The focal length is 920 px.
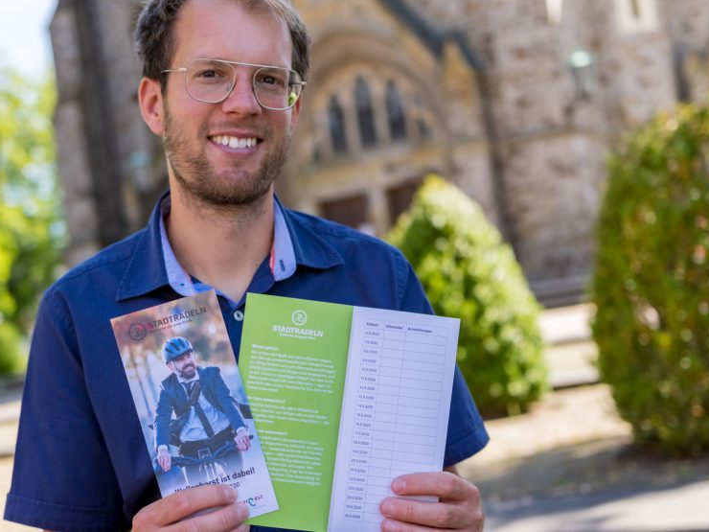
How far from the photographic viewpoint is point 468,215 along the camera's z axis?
29.7 feet

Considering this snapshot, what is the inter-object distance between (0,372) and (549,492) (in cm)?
2306

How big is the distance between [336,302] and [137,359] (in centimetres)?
49

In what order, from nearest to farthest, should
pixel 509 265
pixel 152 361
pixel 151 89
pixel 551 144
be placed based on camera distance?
pixel 152 361, pixel 151 89, pixel 509 265, pixel 551 144

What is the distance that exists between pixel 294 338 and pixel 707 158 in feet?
16.6

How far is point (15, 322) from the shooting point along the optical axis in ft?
138

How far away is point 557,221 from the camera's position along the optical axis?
2022cm

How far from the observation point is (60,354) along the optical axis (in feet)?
6.38

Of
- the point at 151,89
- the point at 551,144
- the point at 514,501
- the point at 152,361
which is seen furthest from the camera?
the point at 551,144

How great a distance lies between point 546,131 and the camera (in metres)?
20.2

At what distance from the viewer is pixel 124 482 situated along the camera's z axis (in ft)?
6.28

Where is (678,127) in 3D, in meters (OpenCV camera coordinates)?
(2.19, -0.94, 6.30)

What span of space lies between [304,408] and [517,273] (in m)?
7.61

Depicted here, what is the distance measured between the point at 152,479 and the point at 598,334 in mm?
5056

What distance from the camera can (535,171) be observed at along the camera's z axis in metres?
20.4

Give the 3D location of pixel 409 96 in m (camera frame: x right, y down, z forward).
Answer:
(1.30, -4.02, 21.80)

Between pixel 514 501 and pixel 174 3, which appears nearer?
pixel 174 3

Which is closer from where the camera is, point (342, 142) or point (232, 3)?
point (232, 3)

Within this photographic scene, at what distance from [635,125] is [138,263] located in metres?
21.3

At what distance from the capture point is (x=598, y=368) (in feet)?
21.7

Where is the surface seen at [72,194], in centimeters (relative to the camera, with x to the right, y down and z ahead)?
(-754, -192, 2420)

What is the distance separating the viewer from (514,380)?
8718 millimetres

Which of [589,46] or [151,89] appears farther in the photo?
[589,46]
